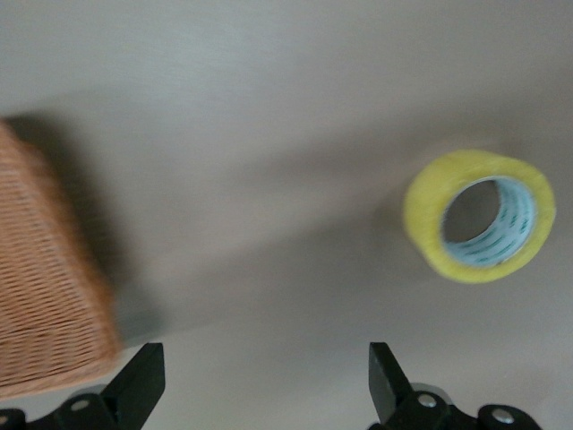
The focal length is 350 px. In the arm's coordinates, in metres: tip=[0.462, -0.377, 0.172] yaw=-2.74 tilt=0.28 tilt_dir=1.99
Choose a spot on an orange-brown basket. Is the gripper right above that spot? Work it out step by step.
Orange-brown basket: pixel (45, 295)
Where the gripper would land: (276, 220)
Gap right in the picture ≈ -0.230 m
Gap up in the picture ≈ -0.072 m
Picture right, in the arm's axes = (cos(yaw), sin(yaw)) = (cos(-2.74), sin(-2.74)) = (-0.920, -0.391)
Picture up, in the arm's axes = (-sin(yaw), cos(yaw)) = (0.391, -0.920)
Move = gap right × picture right + gap up × picture up = -0.230 × (-0.920, -0.391) + (-0.072) × (0.391, -0.920) = (0.183, 0.156) m
Target = tip + move = (0.462, -0.377) + (0.183, 0.156) = (0.645, -0.221) m
Length of the move = √(0.183² + 0.156²) = 0.240 m
Lined up (within 0.02 m)? 0.240 ≥ 0.02, so no
